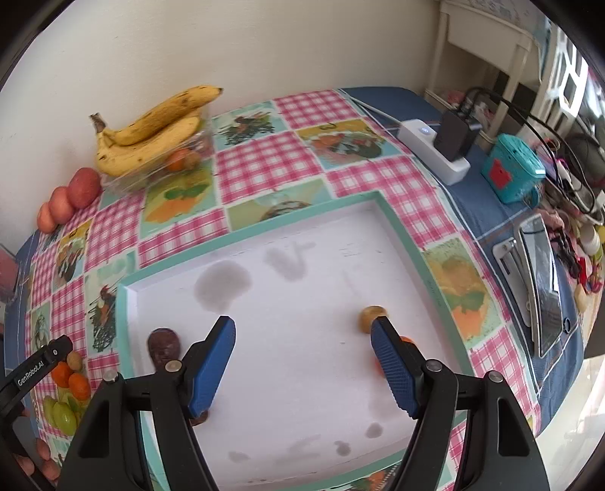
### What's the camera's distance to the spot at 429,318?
187 mm.

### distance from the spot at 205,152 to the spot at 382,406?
367 mm.

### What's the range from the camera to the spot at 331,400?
165 mm.

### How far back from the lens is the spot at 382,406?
159 mm.

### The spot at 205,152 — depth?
285 mm.

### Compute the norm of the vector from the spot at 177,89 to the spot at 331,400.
501 mm.

